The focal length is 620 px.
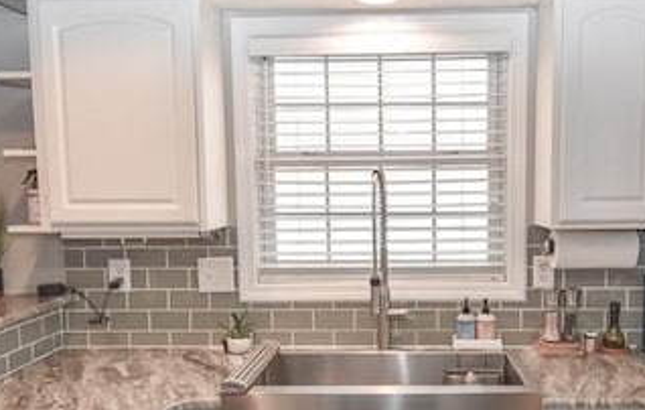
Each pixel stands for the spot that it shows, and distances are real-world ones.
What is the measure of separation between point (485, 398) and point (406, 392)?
22 centimetres

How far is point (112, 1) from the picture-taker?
202 cm

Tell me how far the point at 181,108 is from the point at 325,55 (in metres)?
0.58

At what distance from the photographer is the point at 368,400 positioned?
1704 mm

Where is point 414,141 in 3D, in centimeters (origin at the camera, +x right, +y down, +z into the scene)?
(35, -24, 230)

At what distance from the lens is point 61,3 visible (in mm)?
2034

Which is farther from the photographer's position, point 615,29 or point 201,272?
point 201,272

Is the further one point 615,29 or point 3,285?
point 3,285

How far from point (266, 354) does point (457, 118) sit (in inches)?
42.8

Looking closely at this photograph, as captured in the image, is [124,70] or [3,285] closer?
[124,70]

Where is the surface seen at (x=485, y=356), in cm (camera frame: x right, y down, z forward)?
(58, 54, 212)

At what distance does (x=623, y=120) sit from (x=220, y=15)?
1.41 m

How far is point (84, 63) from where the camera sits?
6.68ft

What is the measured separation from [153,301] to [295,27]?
1133 millimetres

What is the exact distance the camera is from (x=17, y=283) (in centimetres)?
242

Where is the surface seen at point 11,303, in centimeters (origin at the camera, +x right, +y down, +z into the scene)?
(-107, 35, 224)

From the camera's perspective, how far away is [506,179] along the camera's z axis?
2.24 meters

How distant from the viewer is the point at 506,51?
220cm

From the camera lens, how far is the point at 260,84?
2346 mm

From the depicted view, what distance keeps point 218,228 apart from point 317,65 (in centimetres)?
70

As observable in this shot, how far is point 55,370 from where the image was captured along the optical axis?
83.5 inches
